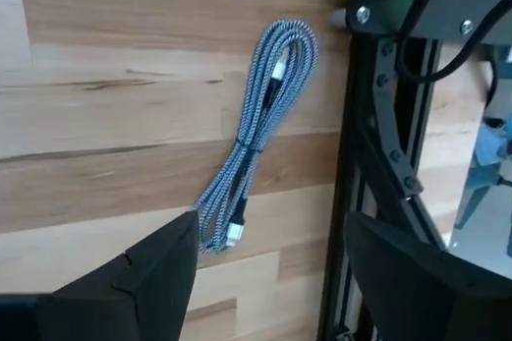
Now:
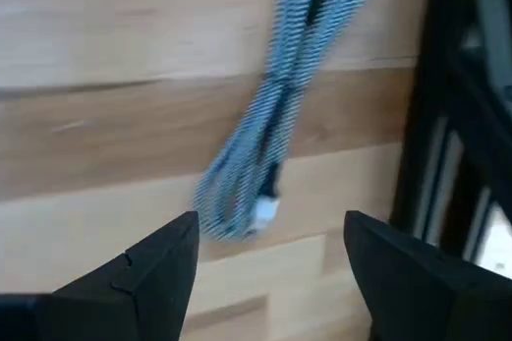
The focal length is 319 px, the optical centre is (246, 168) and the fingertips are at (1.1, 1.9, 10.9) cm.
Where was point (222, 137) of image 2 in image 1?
[206, 181]
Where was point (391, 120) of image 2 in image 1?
[326, 167]
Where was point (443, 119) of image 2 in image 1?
[358, 169]
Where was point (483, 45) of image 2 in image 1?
[376, 126]
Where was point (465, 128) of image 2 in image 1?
[370, 176]
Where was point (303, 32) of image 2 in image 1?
[261, 114]
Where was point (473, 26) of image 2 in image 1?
[372, 113]
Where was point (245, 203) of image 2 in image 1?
[222, 226]
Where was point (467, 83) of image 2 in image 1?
[371, 146]
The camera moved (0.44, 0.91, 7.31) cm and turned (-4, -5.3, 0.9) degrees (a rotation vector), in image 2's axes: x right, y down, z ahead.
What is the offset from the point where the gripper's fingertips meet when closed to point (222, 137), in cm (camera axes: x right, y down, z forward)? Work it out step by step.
Same point in image 1: (206, 181)
Lens distortion: small
Without the rotation = (206, 181) rotated by (4, 5.3, -0.9) degrees = (236, 159)
Disparity in y = 159 - 137 = 22 px
Pixels from centre = 159 - 168 = -9 px
Depth = (focal length · move down - pixels from centre · move ahead) / disparity = (319 · 0.91 - (-9) · 7.31) / 22 = (290.29 - (-65.79)) / 22 = 356.08 / 22 = 16.2 cm
Right of the camera = (x - centre x) · depth / focal length = (222 - 246) · 16.2 / 319 = -1.2 cm
Down from the camera = (y - centre y) · depth / focal length = (137 - 168) · 16.2 / 319 = -1.6 cm
Offset = (right, down, depth) - fingertips = (-1.2, -1.6, 16.2) - (1.1, 1.9, 10.9) = (-2.3, -3.5, 5.3) cm
If I closed now, would that point be between the fingertips? no
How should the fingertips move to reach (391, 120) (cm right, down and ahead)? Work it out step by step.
Same point in image 1: (326, 167)
Lens distortion: small
Without the rotation = (326, 167) rotated by (4, 5.3, -0.9) degrees = (358, 143)
Disparity in x = 358 - 391 = -33 px
Pixels from centre = 358 - 246 = 112 px
Depth = (focal length · move right - pixels from centre · move ahead) / disparity = (319 · 0.44 - 112 · 7.31) / (-33) = (140.36 - 818.72) / (-33) = -678.36 / (-33) = 20.6 cm
Right of the camera = (x - centre x) · depth / focal length = (391 - 246) · 20.6 / 319 = 9.4 cm
Down from the camera = (y - centre y) · depth / focal length = (120 - 168) · 20.6 / 319 = -3.1 cm
Offset = (right, down, depth) - fingertips = (9.4, -3.1, 20.6) - (1.1, 1.9, 10.9) = (8.3, -5.0, 9.7) cm
If I closed now, would that point be between the fingertips? no
